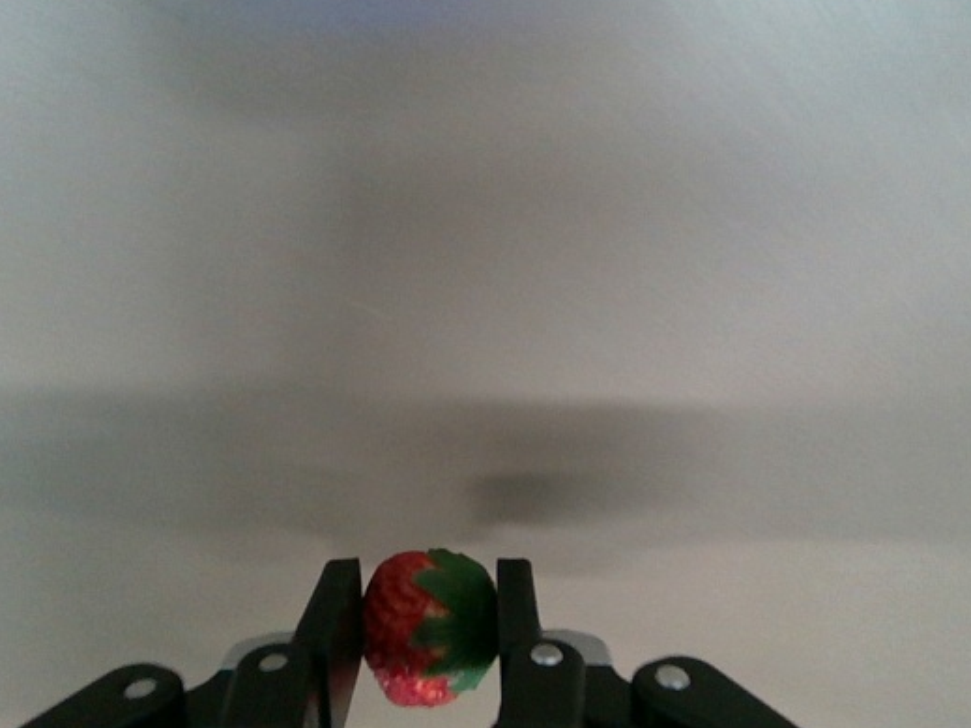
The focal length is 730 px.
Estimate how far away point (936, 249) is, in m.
0.150
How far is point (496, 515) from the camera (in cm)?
19.2
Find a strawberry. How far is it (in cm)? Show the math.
Pixel: (429, 627)
Edges: (431, 549), (431, 706)
Size in the image = 706 - 549 = 157 px
Real size: about 3.0 cm
Distance from the camera = focal length * real size / size in the image = 730 * 3.0 / 157 = 13.9 cm
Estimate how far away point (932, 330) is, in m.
0.158
